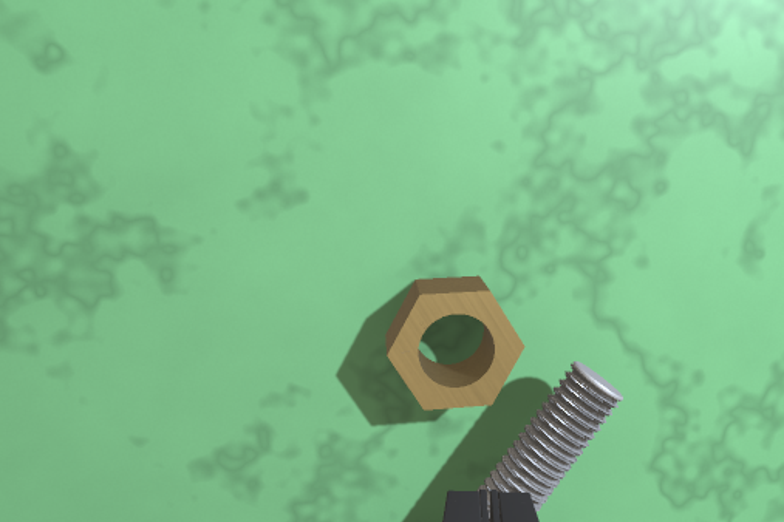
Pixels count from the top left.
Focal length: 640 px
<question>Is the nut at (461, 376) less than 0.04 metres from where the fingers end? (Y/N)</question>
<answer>N.</answer>
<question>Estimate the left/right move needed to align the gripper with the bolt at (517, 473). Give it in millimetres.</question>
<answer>Right 14 millimetres.</answer>
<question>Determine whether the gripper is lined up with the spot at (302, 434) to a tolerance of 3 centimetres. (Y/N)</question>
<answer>N.</answer>
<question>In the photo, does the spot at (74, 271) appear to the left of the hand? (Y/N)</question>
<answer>Y.</answer>
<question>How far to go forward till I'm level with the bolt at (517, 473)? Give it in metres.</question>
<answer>0.060 metres.</answer>
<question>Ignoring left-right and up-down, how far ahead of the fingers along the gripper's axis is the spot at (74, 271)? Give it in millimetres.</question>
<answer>81 millimetres.</answer>
